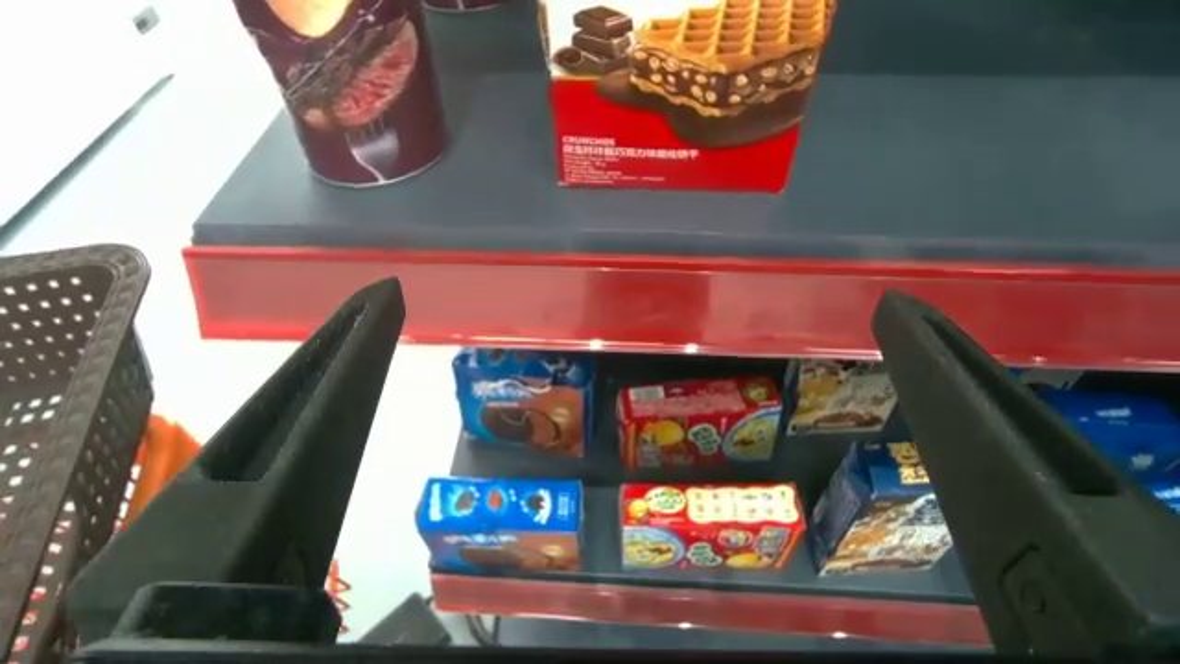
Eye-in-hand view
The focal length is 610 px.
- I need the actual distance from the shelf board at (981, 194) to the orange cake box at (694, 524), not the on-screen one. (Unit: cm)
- 33.7 centimetres
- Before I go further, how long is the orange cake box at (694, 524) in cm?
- 15.0 centimetres
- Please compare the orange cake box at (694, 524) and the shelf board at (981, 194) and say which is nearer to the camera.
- the shelf board
